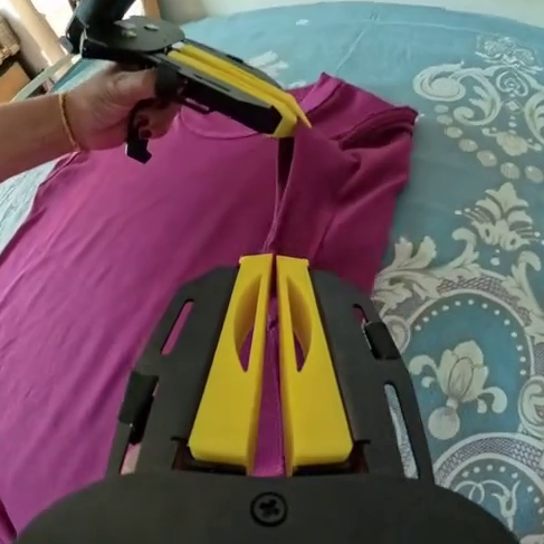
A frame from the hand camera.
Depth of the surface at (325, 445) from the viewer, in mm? 60 millimeters.
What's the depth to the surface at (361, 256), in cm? 20.3 centimeters.
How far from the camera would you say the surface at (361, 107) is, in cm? 28.6 centimeters.
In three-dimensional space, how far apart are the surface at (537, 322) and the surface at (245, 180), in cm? 26.0 centimeters.
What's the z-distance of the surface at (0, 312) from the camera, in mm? 304 millimeters.
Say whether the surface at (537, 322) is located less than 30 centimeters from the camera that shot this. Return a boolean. True
